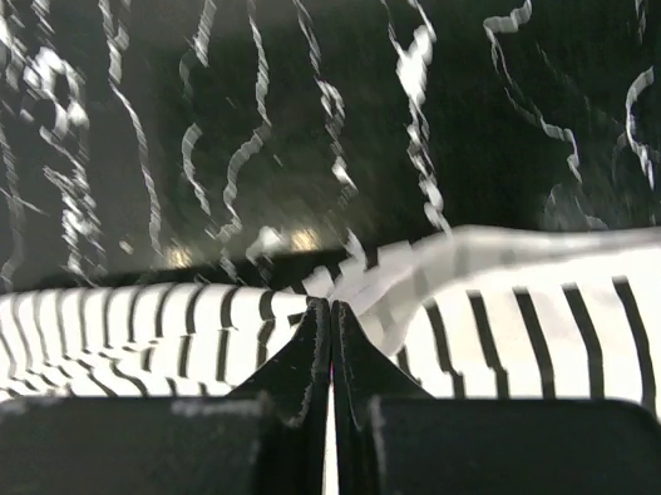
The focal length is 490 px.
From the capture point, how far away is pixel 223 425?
33mm

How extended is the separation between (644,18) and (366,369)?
0.560ft

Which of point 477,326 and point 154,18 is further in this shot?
point 154,18

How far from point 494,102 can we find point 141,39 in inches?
6.61

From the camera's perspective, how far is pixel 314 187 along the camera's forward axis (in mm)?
221

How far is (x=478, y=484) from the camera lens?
0.030 m

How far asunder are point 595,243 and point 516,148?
4.8cm

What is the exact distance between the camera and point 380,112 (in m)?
0.207

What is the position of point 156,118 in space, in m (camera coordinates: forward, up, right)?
(0.240, 0.063, -0.085)

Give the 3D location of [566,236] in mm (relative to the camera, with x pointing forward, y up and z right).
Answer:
(192, 4, 93)

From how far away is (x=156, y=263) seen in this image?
252mm

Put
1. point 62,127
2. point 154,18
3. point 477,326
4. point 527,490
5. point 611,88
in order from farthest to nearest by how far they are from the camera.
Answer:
point 62,127 → point 154,18 → point 477,326 → point 611,88 → point 527,490

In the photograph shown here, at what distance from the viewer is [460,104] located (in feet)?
0.646

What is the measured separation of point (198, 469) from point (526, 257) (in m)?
0.187

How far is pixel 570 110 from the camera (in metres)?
0.185

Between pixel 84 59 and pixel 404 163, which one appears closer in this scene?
pixel 404 163

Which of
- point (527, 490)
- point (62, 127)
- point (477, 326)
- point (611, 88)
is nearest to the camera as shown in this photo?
point (527, 490)

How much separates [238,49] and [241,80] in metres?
0.014

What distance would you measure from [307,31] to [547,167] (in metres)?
0.115

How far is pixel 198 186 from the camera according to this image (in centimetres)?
23.8

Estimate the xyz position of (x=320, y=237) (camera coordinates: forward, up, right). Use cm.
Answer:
(22.3, 0.5, -0.4)

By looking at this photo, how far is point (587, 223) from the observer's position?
7.44 inches

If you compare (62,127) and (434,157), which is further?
(62,127)
